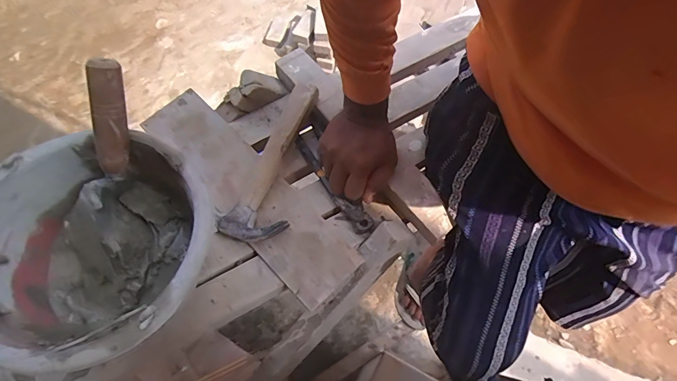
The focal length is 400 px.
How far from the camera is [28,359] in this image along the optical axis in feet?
1.148

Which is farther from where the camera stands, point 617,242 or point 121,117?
point 617,242

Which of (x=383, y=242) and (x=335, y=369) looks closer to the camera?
(x=383, y=242)

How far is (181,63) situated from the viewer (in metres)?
2.662

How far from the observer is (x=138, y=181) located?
507mm

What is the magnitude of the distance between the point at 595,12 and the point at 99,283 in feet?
1.748

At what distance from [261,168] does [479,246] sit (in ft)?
1.054

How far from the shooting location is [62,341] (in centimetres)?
39.0

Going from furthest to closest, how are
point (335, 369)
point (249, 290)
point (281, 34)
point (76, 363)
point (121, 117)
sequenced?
point (281, 34) > point (335, 369) > point (249, 290) > point (121, 117) > point (76, 363)

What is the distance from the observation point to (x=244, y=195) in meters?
0.574

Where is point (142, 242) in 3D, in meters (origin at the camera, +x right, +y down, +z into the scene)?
(-0.245, 0.065, 0.501)

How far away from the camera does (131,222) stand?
1.626 ft

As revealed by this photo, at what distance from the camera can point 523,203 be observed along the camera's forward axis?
0.504 meters

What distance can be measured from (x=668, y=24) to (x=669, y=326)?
256.8 centimetres

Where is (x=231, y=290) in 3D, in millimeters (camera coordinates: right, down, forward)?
(-143, 134, 538)

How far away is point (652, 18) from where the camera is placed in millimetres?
175

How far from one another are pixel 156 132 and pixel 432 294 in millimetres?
523

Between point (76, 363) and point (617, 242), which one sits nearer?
point (76, 363)

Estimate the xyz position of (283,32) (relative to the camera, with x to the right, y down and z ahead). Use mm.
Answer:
(-370, -1057, 2681)

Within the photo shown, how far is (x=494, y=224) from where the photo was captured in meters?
0.511

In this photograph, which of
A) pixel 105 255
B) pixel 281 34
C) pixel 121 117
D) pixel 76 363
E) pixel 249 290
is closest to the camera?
pixel 76 363

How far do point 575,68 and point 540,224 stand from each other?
0.336 m

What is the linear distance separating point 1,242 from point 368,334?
171.7 centimetres
